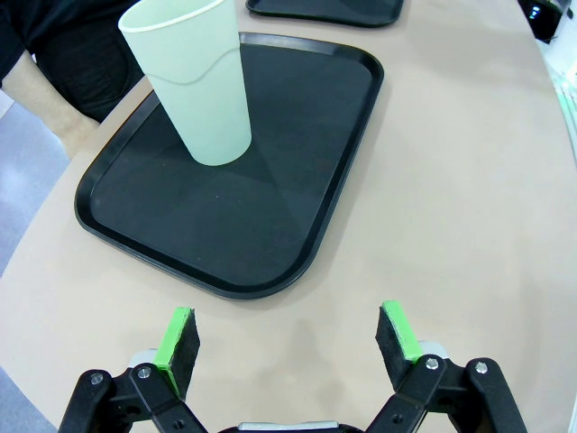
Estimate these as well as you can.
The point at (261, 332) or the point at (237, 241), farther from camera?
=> The farther one is the point at (237, 241).
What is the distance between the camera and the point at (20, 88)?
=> I'd say 13.9 in.
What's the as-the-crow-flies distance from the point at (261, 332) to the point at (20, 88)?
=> Just about 19.8 in.
